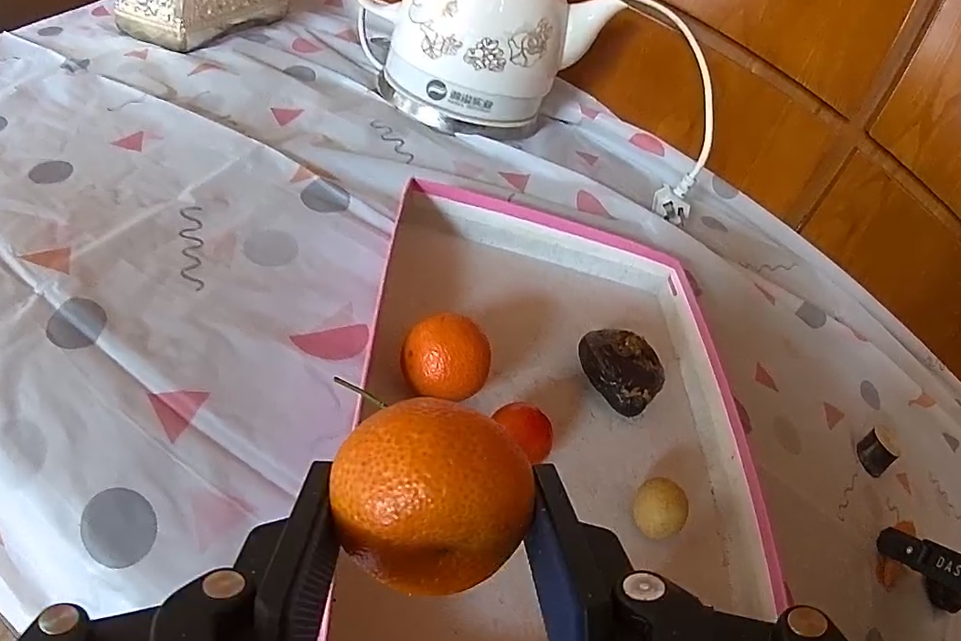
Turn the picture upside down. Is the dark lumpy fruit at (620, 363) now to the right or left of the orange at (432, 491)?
left

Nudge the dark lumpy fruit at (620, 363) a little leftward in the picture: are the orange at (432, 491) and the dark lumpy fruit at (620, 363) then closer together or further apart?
closer together

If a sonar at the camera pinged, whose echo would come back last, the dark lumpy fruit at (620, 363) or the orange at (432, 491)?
the dark lumpy fruit

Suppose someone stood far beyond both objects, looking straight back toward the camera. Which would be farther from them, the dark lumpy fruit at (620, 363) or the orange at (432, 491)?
the orange

